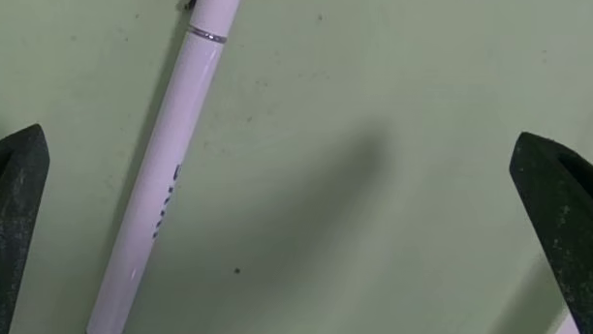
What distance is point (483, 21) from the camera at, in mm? 157 millimeters
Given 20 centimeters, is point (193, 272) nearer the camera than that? yes
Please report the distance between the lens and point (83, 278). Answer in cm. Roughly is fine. 16 centimeters
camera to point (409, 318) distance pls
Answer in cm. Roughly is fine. 18 centimeters
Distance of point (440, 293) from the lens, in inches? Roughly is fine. 7 inches
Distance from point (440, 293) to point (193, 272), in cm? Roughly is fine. 7 centimeters
